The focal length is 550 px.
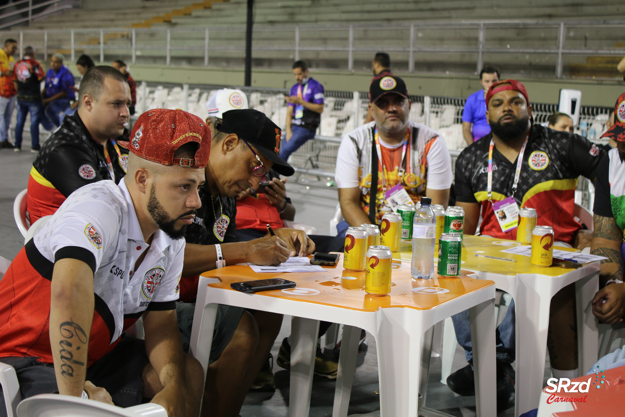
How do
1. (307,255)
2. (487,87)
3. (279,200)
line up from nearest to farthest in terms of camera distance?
(307,255) → (279,200) → (487,87)

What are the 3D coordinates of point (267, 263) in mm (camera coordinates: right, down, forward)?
(-180, 216, 2201)

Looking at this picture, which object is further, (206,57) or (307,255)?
(206,57)

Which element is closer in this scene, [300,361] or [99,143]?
[300,361]

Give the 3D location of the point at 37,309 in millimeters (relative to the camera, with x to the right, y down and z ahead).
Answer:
(-746, 274, 1502)

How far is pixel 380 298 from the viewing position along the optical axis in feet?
5.76

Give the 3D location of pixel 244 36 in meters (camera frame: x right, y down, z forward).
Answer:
(-1.75, -4.47, 14.38)

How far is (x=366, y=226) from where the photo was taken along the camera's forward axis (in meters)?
2.15

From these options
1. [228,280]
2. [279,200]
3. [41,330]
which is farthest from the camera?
[279,200]

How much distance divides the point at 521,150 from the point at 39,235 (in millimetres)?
2546

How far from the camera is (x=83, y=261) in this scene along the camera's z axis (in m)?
1.41

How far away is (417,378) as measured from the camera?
1615 mm

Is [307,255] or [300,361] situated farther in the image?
[307,255]

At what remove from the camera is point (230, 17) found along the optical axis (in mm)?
15422

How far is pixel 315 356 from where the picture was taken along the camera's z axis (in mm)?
2504

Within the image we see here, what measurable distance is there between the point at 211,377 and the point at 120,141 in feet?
2.89

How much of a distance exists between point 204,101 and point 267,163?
24.4 feet

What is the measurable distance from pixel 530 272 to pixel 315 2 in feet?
43.5

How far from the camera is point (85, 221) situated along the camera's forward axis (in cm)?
146

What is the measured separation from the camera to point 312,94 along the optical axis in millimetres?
7430

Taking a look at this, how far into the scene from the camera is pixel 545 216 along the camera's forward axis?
3.08m

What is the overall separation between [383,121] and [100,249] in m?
2.19

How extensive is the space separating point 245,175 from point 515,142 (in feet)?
5.56
